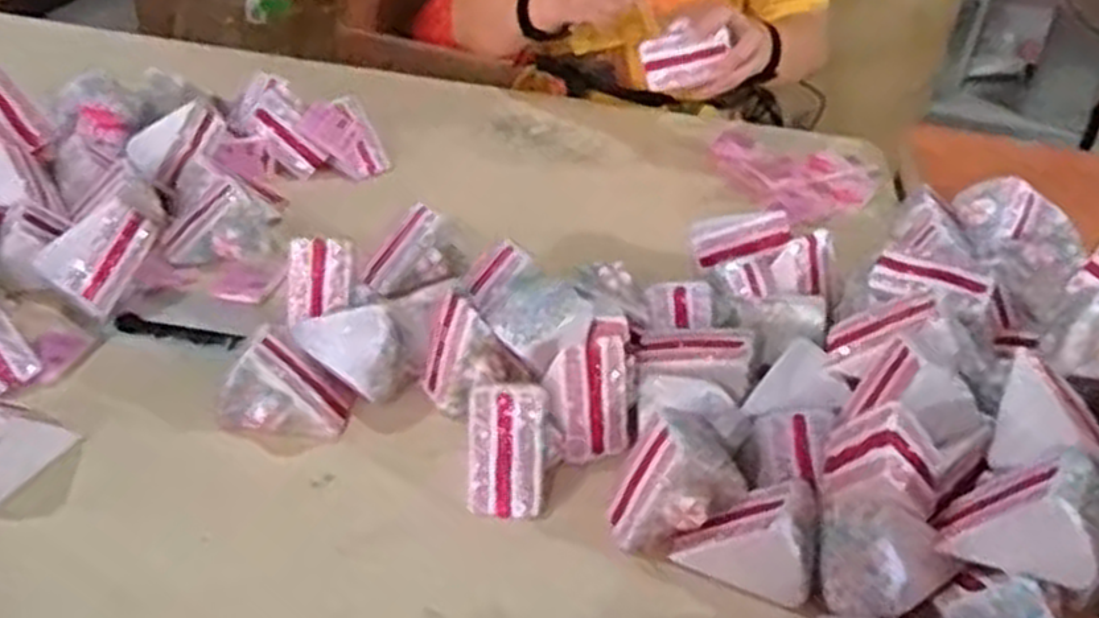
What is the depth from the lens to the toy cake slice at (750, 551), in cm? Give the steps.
Opposite edges: (667, 555), (815, 554)
Physical size across the line of sight: about 9.6 cm
Size in the image = sqrt((815 - 667)^2 + (555 - 554)^2) = 148 px
Focal length: about 1060 px
Distance = focal length * physical size / size in the image = 1060 * 9.6 / 148 = 68.8 cm
